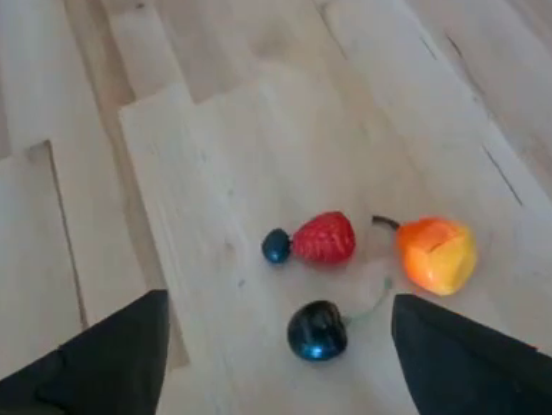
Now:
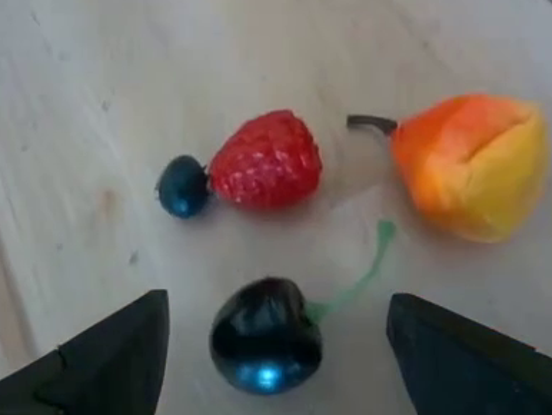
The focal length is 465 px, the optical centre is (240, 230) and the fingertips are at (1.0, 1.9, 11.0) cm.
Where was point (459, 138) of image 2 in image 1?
[427, 240]
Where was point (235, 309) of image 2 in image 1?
[301, 315]
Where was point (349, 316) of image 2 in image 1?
[364, 325]
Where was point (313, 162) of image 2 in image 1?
[351, 242]
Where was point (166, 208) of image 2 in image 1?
[265, 257]
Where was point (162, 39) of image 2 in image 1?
[267, 157]
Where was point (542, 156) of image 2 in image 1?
[468, 255]
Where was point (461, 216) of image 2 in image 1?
[427, 280]
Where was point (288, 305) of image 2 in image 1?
[332, 315]
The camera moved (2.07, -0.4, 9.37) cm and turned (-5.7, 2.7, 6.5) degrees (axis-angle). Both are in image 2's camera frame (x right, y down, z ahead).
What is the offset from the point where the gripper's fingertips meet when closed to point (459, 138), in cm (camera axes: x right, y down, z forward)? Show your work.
Same point in image 1: (427, 240)
Lens distortion: small
Corrected for the turn = (427, 240) rotated by (5.7, -2.7, -6.5) degrees = (400, 174)
Parallax in x = 400 − 459 = -59 px
Pixels from centre = 400 − 240 = 160 px
Depth = (focal length × move right − pixels from centre × move ahead) / parallax = (465 × 2.07 − 160 × 9.37) / (-59) = (962.55 − 1499.2) / (-59) = -536.65 / (-59) = 9.1 cm
Right of the camera = (x − centre x) × depth / focal length = (459 − 240) × 9.1 / 465 = 4.3 cm
Down from the camera = (y − centre y) × depth / focal length = (138 − 230) × 9.1 / 465 = -1.8 cm
Offset = (right, down, depth) − fingertips = (4.3, -1.8, 9.1) − (1.0, 1.9, 11.0) = (3.3, -3.7, -1.9) cm
Between the fingers? no
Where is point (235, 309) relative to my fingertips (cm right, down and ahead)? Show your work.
Same point in image 1: (301, 315)
Lens distortion: small
Corrected for the turn = (301, 315) rotated by (5.7, -2.7, -6.5) degrees = (285, 262)
Parallax in x = 285 − 235 = 50 px
Pixels from centre = 285 − 240 = 45 px
Depth = (focal length × move right − pixels from centre × move ahead) / parallax = (465 × 2.07 − 45 × 9.37) / 50 = (962.55 − 421.65) / 50 = 540.9 / 50 = 10.8 cm
Right of the camera = (x − centre x) × depth / focal length = (235 − 240) × 10.8 / 465 = -0.1 cm
Down from the camera = (y − centre y) × depth / focal length = (309 − 230) × 10.8 / 465 = 1.8 cm
Offset = (right, down, depth) − fingertips = (-0.1, 1.8, 10.8) − (1.0, 1.9, 11.0) = (-1.1, -0.1, -0.2) cm
Between the fingers? yes
